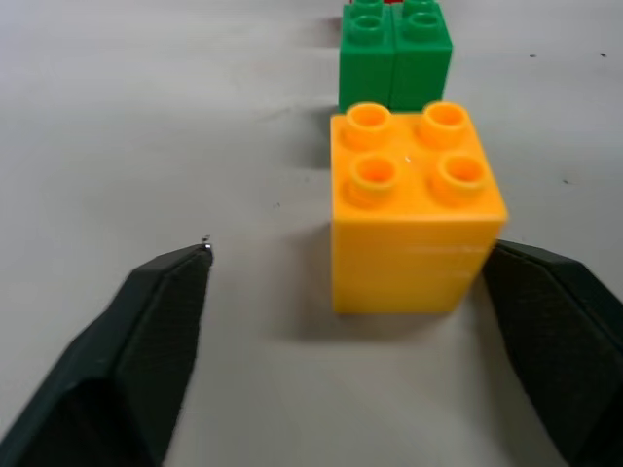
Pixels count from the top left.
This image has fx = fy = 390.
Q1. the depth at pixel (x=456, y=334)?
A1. 0.095 m.

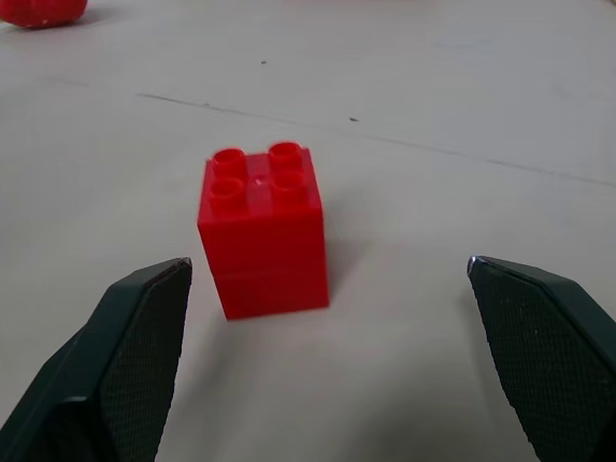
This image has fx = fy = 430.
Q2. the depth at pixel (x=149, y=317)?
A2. 0.072 m.

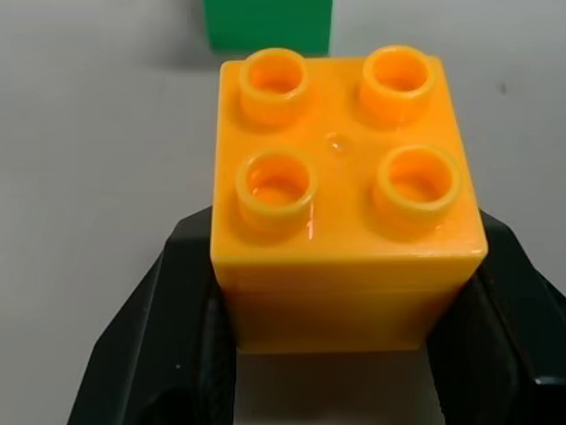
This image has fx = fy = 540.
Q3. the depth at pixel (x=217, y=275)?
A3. 0.069 m.

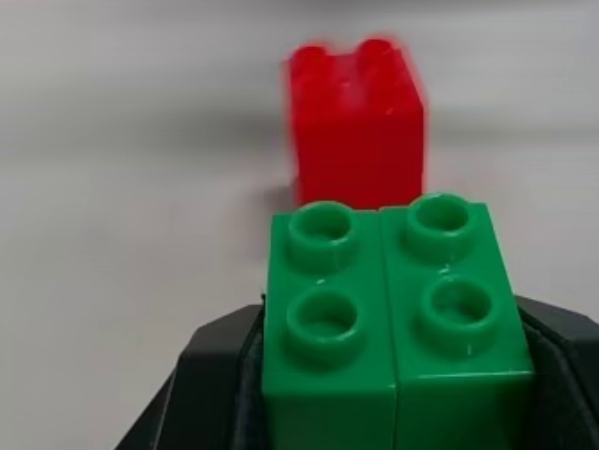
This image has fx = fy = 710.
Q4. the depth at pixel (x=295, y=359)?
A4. 0.080 m.

